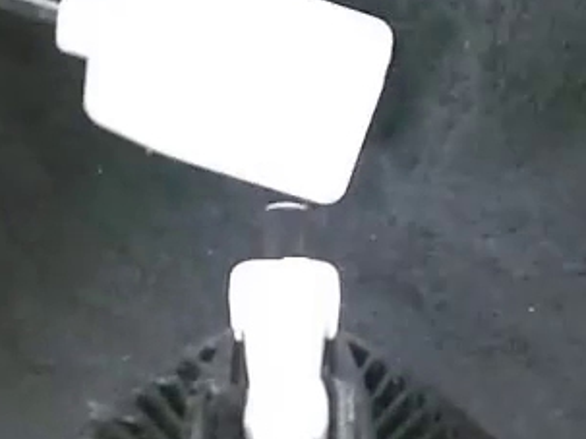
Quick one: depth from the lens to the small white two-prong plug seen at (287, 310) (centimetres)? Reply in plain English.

By my estimate, the small white two-prong plug seen at (287, 310) is 12.3 cm from the camera.

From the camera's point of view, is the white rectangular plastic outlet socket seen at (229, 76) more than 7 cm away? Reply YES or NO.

YES

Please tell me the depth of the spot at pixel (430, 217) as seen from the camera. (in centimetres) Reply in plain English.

From the lens, the spot at pixel (430, 217) is about 18.0 cm away.

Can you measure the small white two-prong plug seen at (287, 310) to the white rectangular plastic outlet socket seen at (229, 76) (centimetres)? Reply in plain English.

The segment joining the small white two-prong plug seen at (287, 310) and the white rectangular plastic outlet socket seen at (229, 76) has a length of 4.6 cm.

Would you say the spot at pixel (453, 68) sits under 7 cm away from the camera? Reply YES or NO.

NO

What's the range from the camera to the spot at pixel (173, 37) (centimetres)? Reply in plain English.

The depth of the spot at pixel (173, 37) is 14.9 cm.

